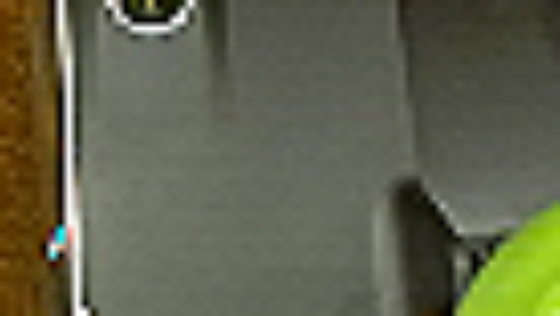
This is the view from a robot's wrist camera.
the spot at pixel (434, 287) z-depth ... 47.2 centimeters
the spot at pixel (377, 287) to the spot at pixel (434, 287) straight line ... 3.8 centimeters
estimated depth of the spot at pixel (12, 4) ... 71.8 centimeters
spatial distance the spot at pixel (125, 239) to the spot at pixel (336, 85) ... 16.9 centimeters
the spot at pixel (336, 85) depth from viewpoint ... 49.0 centimeters
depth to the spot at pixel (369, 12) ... 50.5 centimeters
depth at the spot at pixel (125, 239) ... 44.3 centimeters
